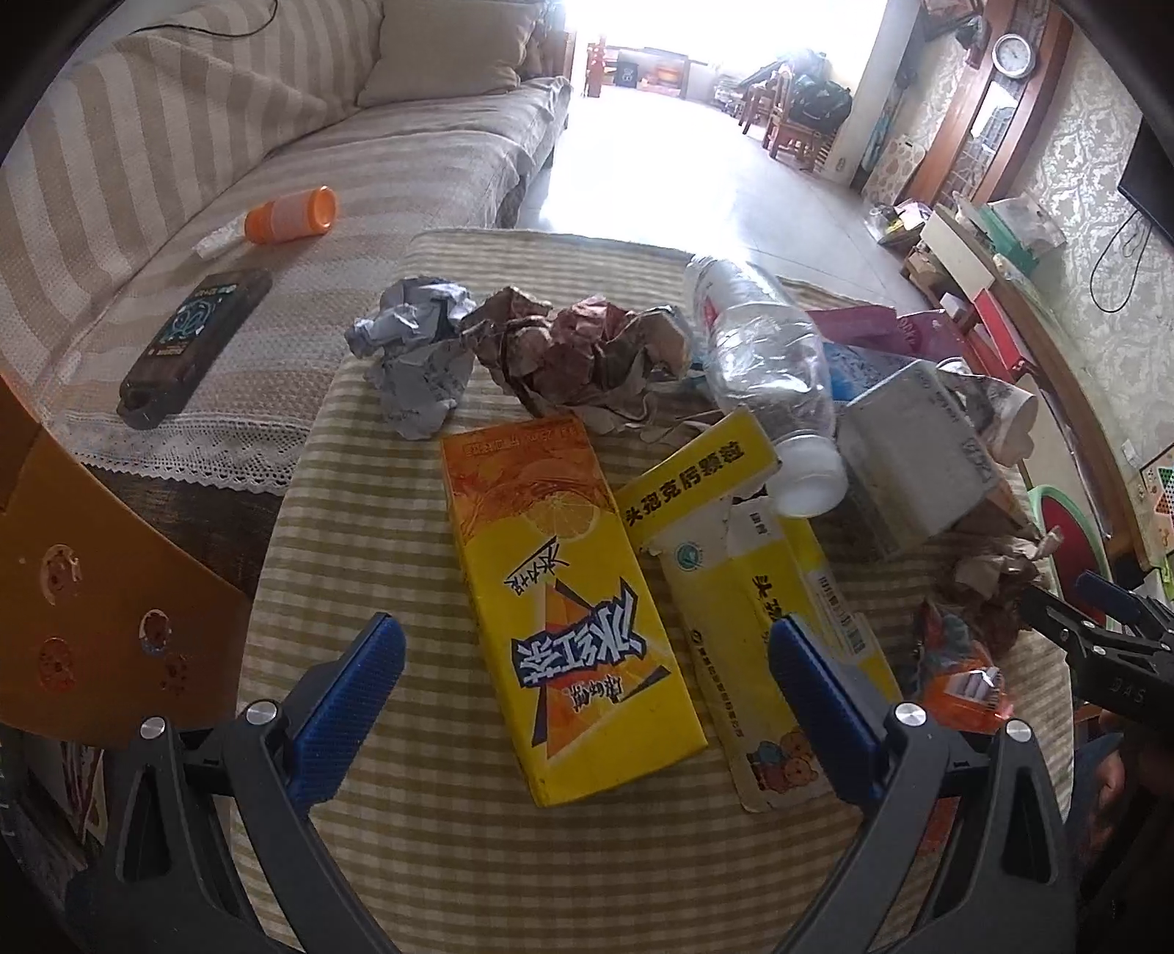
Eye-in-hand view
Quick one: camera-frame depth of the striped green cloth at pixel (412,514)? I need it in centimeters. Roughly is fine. 18 centimeters
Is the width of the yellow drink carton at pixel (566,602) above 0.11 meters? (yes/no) No
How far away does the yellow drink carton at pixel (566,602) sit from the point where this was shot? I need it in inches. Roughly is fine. 5 inches
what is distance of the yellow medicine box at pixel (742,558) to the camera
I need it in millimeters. 157 millimeters
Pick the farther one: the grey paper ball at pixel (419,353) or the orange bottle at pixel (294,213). The orange bottle
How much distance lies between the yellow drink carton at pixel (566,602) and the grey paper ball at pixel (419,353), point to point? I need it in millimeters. 124 millimeters
